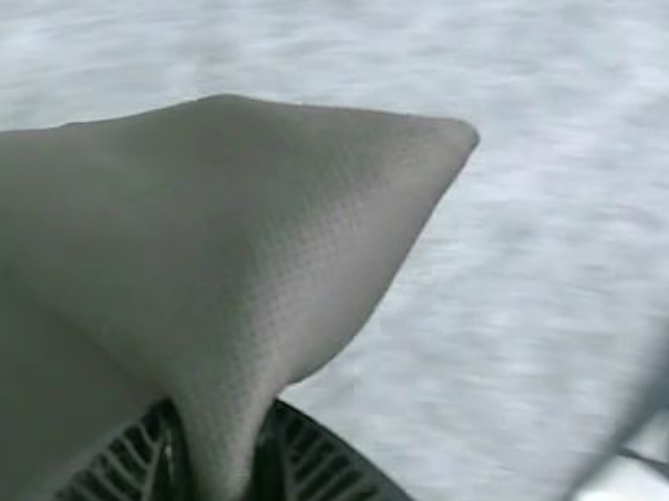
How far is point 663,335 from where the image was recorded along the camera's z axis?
245 mm

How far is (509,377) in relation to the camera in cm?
24.4

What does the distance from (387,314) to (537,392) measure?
5.5 centimetres

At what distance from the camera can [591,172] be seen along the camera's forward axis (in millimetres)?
257

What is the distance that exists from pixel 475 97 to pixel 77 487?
206 mm

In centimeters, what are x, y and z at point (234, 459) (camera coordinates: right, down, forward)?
(-1.6, 3.3, 11.5)

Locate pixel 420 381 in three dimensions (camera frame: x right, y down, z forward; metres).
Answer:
(0.029, 0.044, 0.244)

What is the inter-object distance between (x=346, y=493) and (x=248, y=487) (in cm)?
2.2

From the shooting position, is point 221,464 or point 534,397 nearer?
point 221,464

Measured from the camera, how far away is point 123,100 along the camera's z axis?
26.6 cm

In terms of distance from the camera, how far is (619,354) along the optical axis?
244 millimetres

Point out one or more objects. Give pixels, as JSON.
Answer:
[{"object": "dark olive shirt", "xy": [157, 235]}]

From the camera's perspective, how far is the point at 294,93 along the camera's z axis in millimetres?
265

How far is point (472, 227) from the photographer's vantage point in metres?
0.254

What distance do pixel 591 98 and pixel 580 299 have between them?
0.235 ft

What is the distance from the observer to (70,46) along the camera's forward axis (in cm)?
27.1

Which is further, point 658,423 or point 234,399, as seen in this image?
point 658,423
